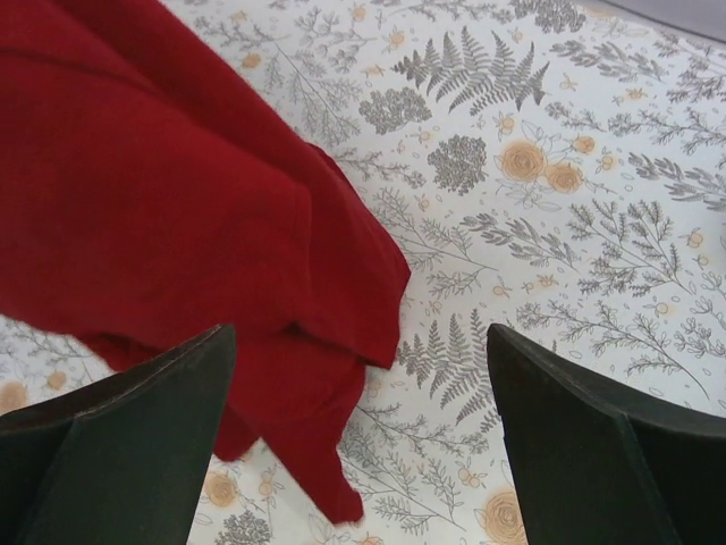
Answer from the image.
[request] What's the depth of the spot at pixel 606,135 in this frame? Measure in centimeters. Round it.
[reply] 41 centimeters.
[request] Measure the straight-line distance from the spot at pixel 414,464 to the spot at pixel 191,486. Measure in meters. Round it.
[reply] 0.30 meters.
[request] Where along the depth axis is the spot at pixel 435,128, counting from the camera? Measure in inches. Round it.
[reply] 18 inches.
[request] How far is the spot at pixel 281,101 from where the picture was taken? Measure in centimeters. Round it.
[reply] 48 centimeters.
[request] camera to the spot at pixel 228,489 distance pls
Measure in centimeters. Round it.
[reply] 40 centimeters.
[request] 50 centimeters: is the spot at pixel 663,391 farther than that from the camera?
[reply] No.
